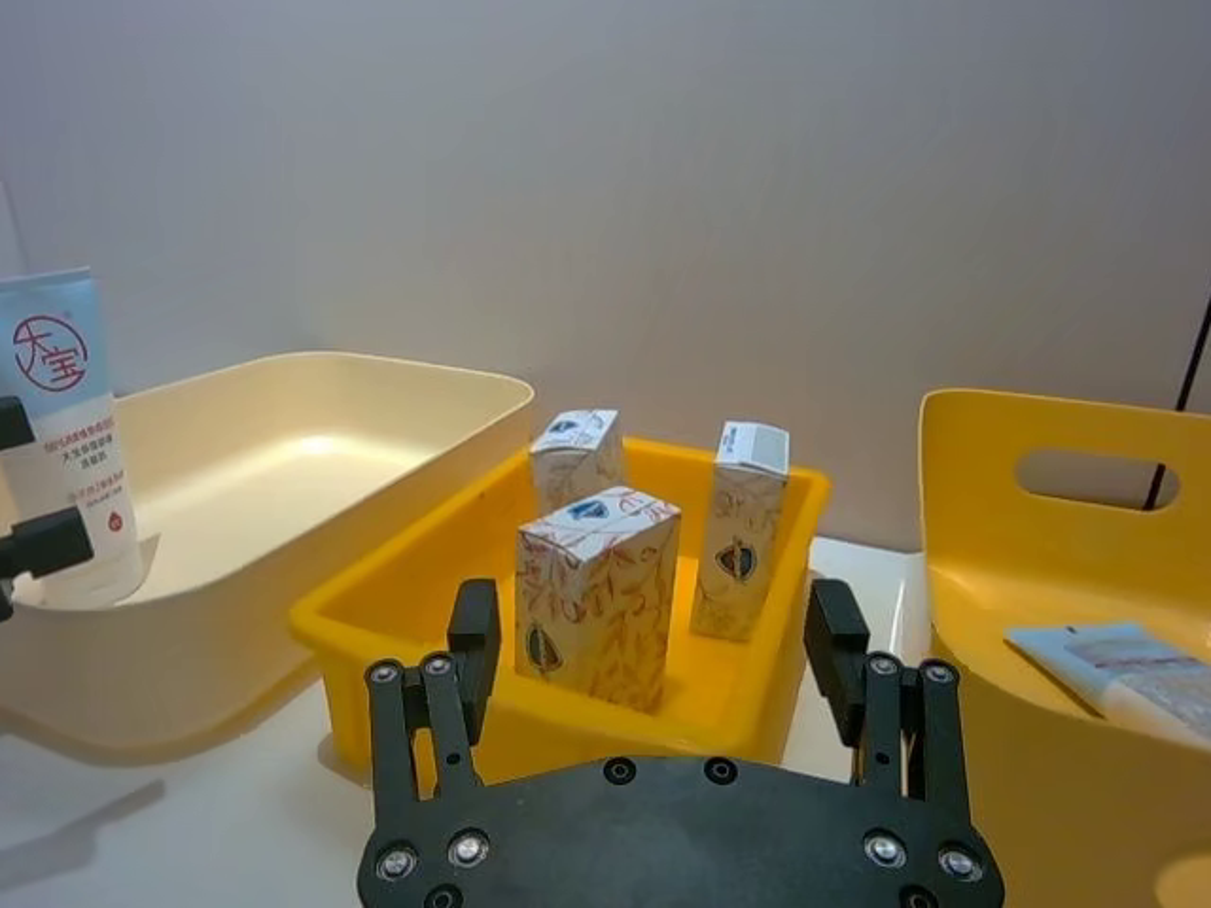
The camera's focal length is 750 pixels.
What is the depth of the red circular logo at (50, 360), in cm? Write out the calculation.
Real size ≈ 3.7 cm
Opposite edges: (50, 316), (50, 390)
Size in pixels = 390 - 316 = 74 px
Depth = focal length × real size / size in pixels = 750 × 3.7 / 74 = 37.5 cm
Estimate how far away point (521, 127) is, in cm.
49.3
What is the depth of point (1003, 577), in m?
0.45
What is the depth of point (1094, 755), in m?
0.17
